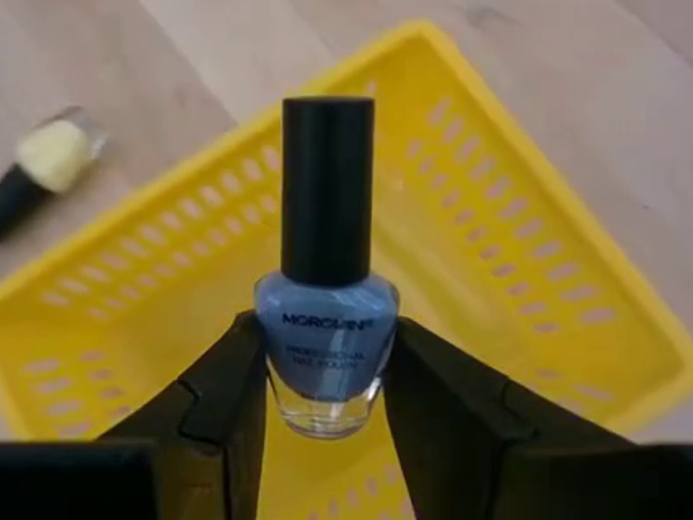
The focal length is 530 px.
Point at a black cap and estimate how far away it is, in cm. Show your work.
Position in the image: (326, 121)
Edges: (327, 96), (327, 286)
Size in the image = 286 - 96 = 190 px
Actual size ≈ 3.2 cm
Depth = focal length × actual size / size in the image = 530 × 3.2 / 190 = 8.9 cm
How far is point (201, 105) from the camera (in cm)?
20.5
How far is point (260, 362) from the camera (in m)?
0.084
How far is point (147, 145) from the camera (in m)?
0.205
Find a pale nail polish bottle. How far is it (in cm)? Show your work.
Position in the image: (326, 302)
Edges: (300, 97), (344, 435)
Size in the image = √((344 - 300)² + (435 - 97)²) = 341 px
Actual size ≈ 6.2 cm
Depth = focal length × actual size / size in the image = 530 × 6.2 / 341 = 9.6 cm
